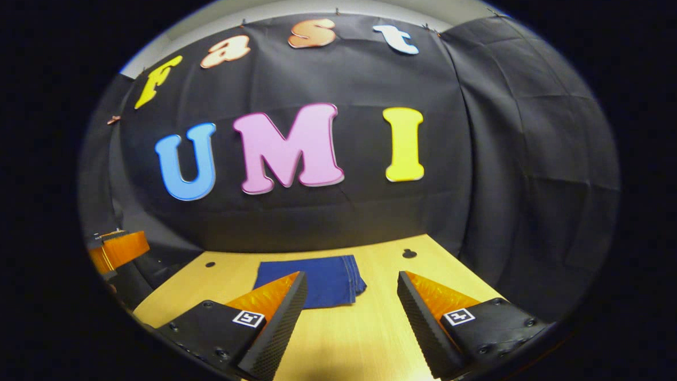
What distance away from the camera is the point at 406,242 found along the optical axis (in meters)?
0.69

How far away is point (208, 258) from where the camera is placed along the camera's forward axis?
2.096 feet

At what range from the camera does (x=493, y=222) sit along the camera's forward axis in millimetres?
581

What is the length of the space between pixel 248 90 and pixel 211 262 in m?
0.81

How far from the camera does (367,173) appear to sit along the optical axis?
626mm

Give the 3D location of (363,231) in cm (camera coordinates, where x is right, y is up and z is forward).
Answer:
(9.8, -18.0, 68.6)

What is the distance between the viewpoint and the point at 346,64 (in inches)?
21.75

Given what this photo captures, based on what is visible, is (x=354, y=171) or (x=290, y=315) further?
(x=354, y=171)

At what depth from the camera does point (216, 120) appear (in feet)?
1.69

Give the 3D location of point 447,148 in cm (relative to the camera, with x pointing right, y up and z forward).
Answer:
(45.2, 20.1, 65.4)

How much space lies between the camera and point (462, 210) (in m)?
0.71

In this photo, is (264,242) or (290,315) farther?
(264,242)

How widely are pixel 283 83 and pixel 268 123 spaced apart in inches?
7.30

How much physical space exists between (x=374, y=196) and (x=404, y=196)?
4.75 inches

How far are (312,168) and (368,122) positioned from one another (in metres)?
0.27

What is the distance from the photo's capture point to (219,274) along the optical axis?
528 mm

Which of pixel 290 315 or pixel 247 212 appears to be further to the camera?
pixel 247 212

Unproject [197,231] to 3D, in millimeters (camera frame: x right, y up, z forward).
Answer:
(-616, -196, 609)

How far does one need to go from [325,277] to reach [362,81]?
30.38 inches

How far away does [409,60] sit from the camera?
57.3cm

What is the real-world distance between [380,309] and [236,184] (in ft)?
2.04
